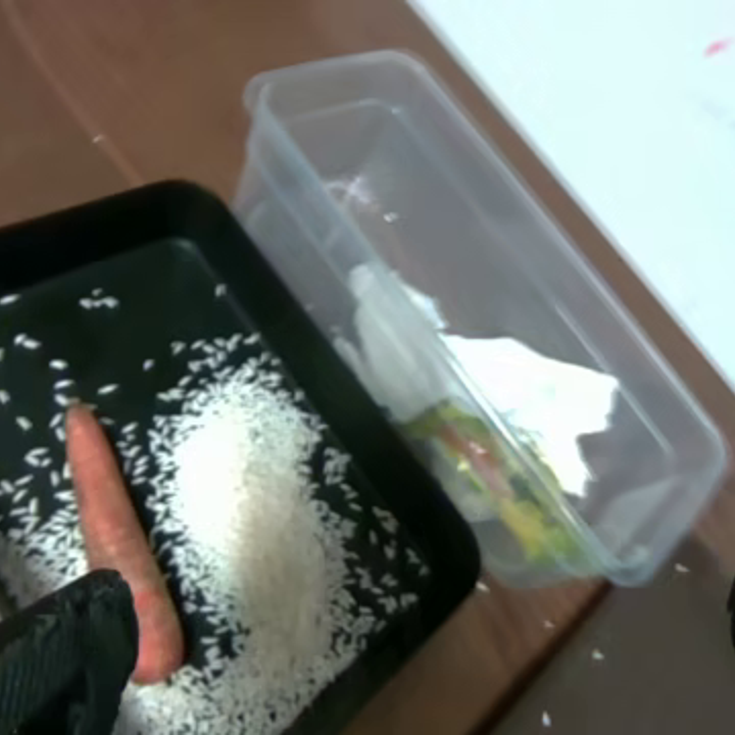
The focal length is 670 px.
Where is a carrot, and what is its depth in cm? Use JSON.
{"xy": [119, 550], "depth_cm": 27.8}
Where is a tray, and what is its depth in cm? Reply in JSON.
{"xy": [78, 297], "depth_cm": 34.6}
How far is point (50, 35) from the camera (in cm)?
42.0
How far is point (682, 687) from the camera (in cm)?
40.9
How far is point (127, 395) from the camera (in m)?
0.335
